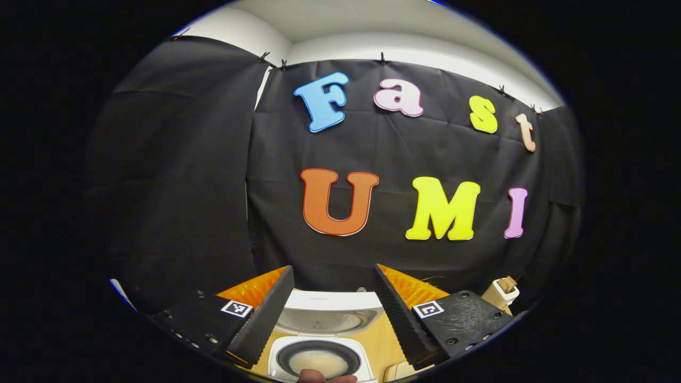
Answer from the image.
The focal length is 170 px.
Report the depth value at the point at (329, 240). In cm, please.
Somewhere near 68.2 centimeters.
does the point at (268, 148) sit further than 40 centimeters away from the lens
Yes
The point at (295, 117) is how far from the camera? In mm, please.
Close to 701 millimeters.
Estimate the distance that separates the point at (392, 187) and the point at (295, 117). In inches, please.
Roughly 22.1 inches.
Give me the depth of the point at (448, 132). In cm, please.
It's roughly 58.1 centimeters from the lens.
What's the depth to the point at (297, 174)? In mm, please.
Depth: 704 millimeters.
